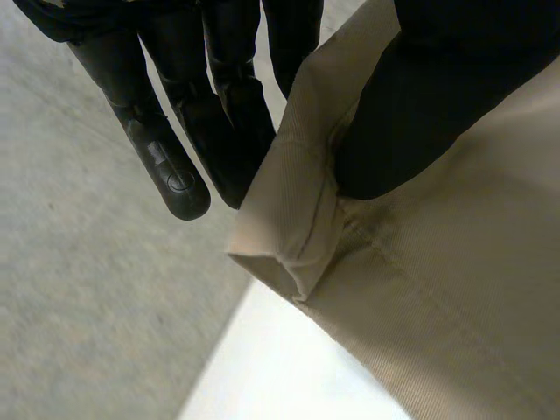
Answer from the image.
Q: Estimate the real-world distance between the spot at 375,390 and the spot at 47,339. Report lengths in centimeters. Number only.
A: 46.2
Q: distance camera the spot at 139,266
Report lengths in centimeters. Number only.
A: 52.3
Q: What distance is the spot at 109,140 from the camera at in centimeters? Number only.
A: 51.9
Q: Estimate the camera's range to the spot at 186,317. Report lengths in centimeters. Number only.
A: 54.3
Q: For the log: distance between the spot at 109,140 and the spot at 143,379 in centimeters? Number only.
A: 36.6
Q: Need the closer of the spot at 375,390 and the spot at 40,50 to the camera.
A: spot at 375,390
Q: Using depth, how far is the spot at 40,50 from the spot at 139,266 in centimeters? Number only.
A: 34.6
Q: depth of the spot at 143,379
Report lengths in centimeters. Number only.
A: 51.4
